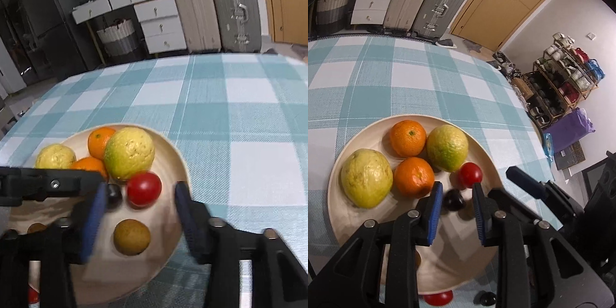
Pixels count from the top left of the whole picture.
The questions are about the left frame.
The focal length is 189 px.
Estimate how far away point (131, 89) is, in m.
0.36
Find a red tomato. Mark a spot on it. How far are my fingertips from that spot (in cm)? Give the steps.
Where the fingertips would meet: pixel (141, 192), depth: about 12.9 cm
Red tomato: pixel (144, 189), depth: about 15.0 cm
Forward = object depth - fingertip depth = 15.0 - 12.9 = 2.1 cm
Right of the fingertips: about 0.3 cm
Down from the fingertips: about 0.3 cm
Distance = sqrt(forward^2 + right^2 + down^2) = sqrt(2.1^2 + 0.3^2 + 0.3^2) = 2.1 cm
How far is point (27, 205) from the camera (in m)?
0.19
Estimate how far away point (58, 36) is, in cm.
170.7
